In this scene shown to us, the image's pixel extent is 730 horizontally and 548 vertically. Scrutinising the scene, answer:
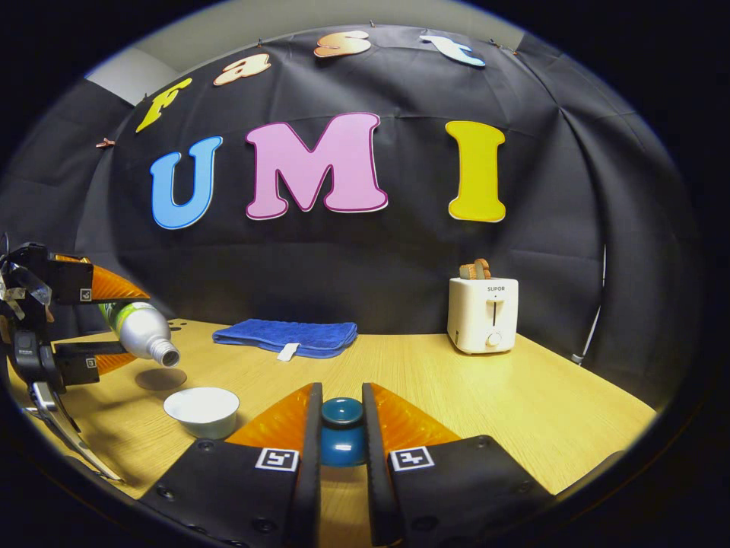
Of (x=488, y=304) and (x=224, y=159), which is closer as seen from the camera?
(x=488, y=304)

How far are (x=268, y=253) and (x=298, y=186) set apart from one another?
0.231 m

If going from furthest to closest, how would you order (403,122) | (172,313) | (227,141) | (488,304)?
1. (172,313)
2. (227,141)
3. (403,122)
4. (488,304)

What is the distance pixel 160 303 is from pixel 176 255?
0.849 ft

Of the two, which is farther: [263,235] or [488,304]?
[263,235]

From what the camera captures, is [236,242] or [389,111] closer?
[389,111]

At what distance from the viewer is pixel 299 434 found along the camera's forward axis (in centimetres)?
7.8

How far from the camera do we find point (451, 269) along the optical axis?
0.614m

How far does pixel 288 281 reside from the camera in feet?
2.177

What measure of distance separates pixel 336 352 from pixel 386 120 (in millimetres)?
680

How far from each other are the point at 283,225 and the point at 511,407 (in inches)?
26.45

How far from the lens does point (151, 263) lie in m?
0.670

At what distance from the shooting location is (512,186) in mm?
508

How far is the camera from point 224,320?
0.711 m

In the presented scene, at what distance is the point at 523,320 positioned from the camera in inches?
21.83

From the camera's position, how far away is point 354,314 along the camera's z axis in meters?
0.666

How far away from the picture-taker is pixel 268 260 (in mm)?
654

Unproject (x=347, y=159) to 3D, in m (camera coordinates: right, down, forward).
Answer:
(-0.037, -0.337, 0.569)

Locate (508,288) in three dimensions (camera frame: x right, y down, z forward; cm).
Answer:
(26.2, 2.8, 39.0)

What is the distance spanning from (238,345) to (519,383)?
2.095 feet

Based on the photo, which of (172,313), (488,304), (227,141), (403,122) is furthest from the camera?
(172,313)

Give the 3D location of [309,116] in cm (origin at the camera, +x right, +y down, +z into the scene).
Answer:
(-14.3, -51.8, 55.2)

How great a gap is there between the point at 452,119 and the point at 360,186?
339 mm
